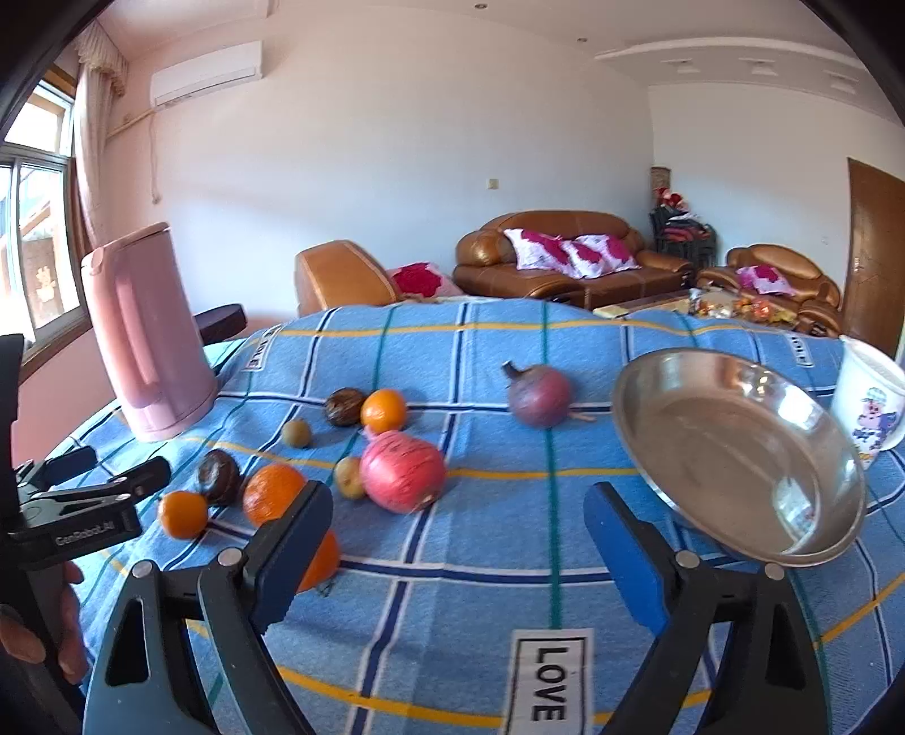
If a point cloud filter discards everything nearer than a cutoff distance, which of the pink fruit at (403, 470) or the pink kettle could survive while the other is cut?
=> the pink kettle
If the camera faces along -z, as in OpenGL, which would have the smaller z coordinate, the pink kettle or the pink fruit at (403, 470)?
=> the pink kettle
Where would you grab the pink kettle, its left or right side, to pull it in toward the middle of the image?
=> right
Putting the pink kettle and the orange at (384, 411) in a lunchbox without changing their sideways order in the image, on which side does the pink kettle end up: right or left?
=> left
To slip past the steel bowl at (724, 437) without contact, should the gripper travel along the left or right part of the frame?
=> left
